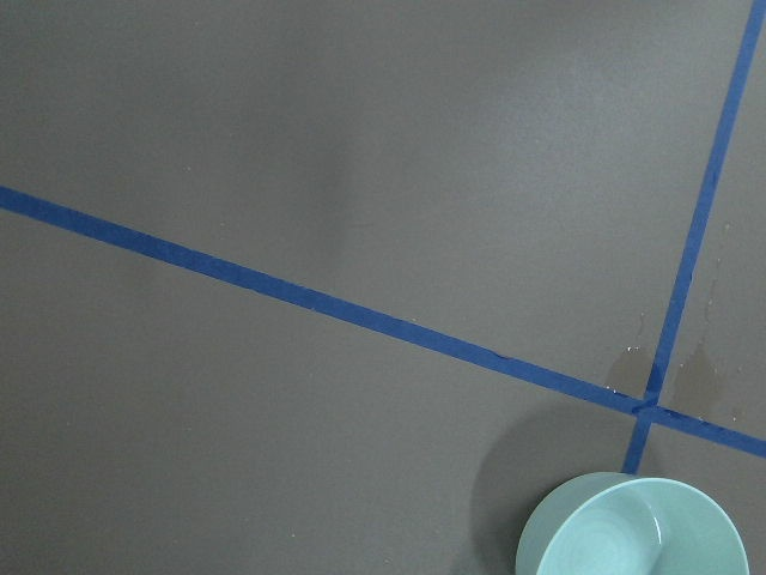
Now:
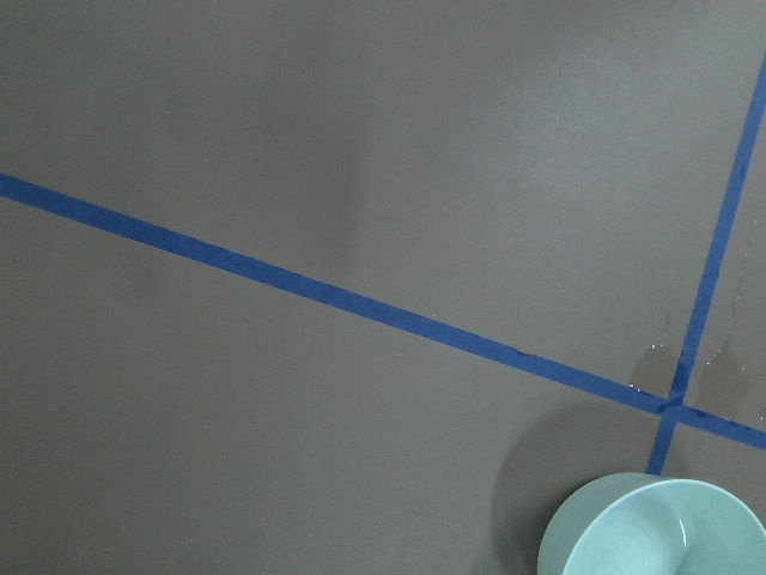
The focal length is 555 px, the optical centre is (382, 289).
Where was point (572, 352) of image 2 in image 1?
[549, 355]
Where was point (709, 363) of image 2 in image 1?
[682, 365]
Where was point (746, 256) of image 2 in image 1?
[718, 261]
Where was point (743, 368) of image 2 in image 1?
[716, 370]
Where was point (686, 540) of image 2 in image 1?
[661, 539]
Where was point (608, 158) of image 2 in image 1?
[583, 166]
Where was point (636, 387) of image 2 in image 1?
[612, 388]
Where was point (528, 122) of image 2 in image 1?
[505, 131]
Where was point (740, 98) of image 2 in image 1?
[711, 108]
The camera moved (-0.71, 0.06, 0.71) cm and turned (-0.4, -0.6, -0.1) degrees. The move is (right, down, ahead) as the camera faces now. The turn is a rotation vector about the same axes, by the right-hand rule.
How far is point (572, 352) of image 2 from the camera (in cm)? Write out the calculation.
Same point in image 1: (549, 355)
Lens distortion: small
With the camera's turn undone = (549, 355) rotated by (0.4, 0.6, 0.1) degrees = (555, 352)
Parallax in x = 555 - 572 = -17 px
Pixels from centre = 555 - 382 = 173 px
Depth = (focal length · move right - pixels from centre · move ahead) / parallax = (555 · (-0.71) - 173 · 0.71) / (-17) = (-394.05 - 122.83) / (-17) = -516.88 / (-17) = 30.4 cm
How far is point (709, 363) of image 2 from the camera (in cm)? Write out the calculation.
Same point in image 1: (682, 365)
Lens distortion: small
With the camera's turn undone = (682, 365) rotated by (0.4, 0.6, 0.1) degrees = (689, 362)
Parallax in x = 689 - 709 = -20 px
Pixels from centre = 689 - 382 = 307 px
Depth = (focal length · move right - pixels from centre · move ahead) / parallax = (555 · (-0.71) - 307 · 0.71) / (-20) = (-394.05 - 217.97) / (-20) = -612.02 / (-20) = 30.6 cm
